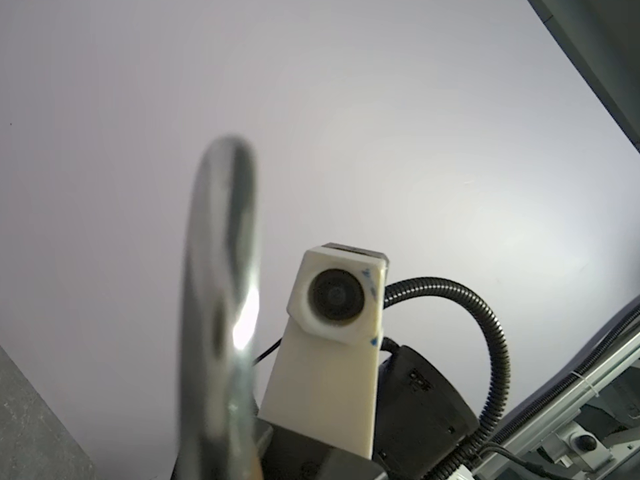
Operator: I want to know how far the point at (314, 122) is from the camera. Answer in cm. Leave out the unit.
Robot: 72.3
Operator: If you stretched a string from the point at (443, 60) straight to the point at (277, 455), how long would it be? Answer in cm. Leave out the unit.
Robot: 72.1
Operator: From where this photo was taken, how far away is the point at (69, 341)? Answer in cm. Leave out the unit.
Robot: 59.9
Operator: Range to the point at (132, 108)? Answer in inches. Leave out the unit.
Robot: 25.5
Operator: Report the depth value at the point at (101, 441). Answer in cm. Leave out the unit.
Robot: 60.4
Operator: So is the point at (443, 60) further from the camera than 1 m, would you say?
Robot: No.
